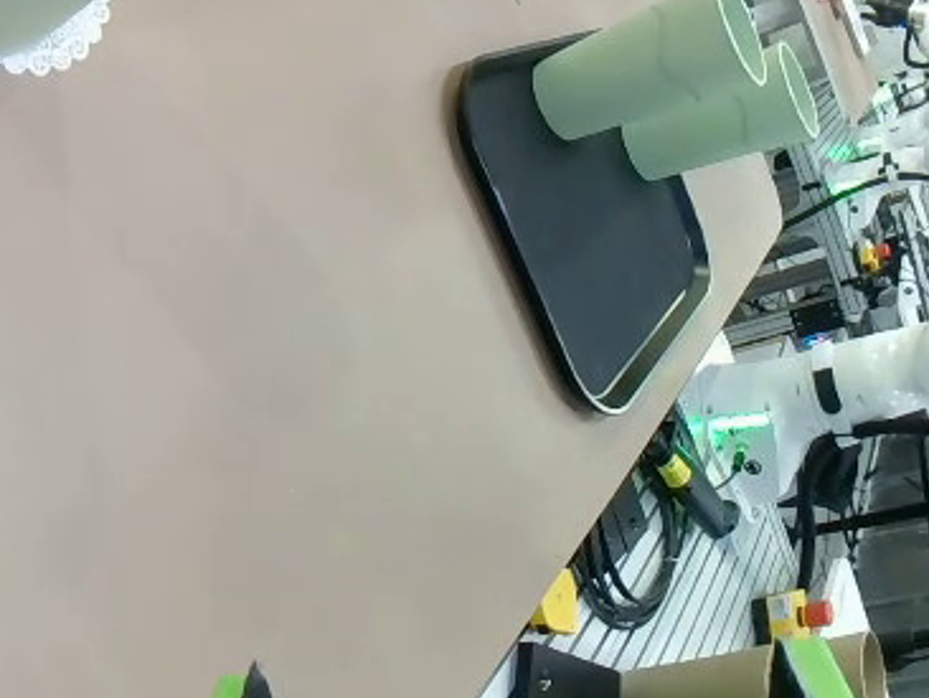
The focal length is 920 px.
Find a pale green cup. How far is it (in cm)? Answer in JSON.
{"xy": [689, 46], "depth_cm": 58.0}
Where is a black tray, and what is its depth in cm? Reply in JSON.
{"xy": [602, 242], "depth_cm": 70.4}
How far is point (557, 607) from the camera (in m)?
0.77
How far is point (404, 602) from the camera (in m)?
0.43
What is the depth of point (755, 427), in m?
1.13
